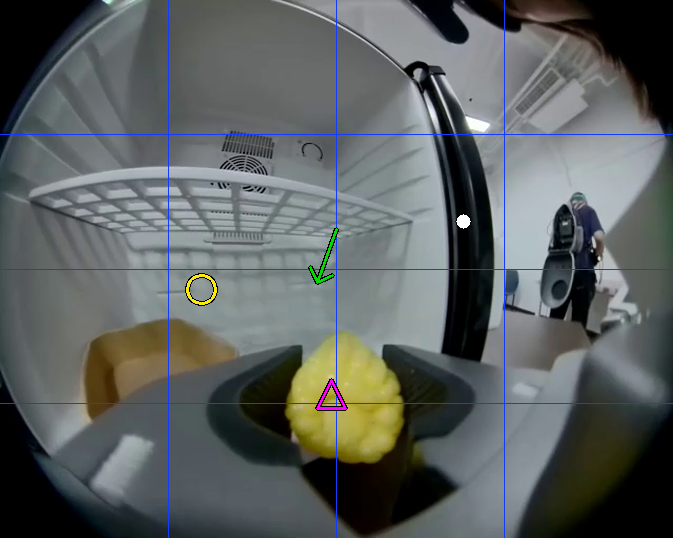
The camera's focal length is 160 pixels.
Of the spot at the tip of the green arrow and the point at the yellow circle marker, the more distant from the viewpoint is the spot at the tip of the green arrow.
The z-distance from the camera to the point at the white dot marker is 14.4 centimeters.
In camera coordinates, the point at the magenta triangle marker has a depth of 7.7 centimeters.
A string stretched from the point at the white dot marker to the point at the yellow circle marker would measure 35.5 centimeters.
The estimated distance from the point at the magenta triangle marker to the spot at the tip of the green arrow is 22.9 centimeters.
